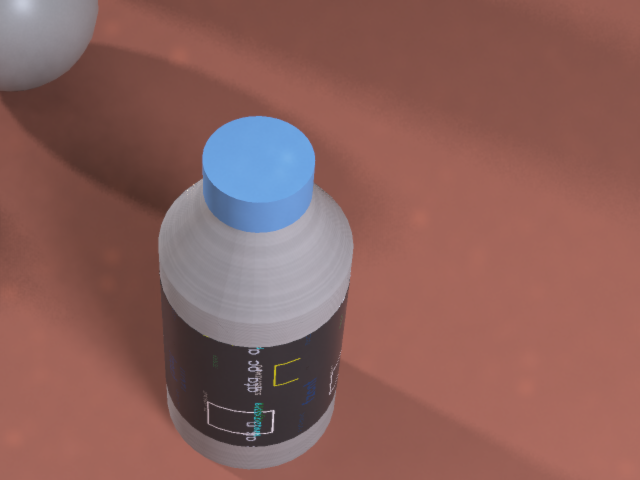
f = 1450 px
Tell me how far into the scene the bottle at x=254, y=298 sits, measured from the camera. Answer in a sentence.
It's 39.6 cm away.
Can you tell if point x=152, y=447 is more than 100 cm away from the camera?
no
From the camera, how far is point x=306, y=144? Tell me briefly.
38.9 cm or so.
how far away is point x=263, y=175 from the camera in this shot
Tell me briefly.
Somewhere near 38.2 cm.
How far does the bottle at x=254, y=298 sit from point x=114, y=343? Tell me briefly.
About 11.1 cm apart.
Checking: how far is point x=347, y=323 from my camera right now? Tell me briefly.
50.2 cm.
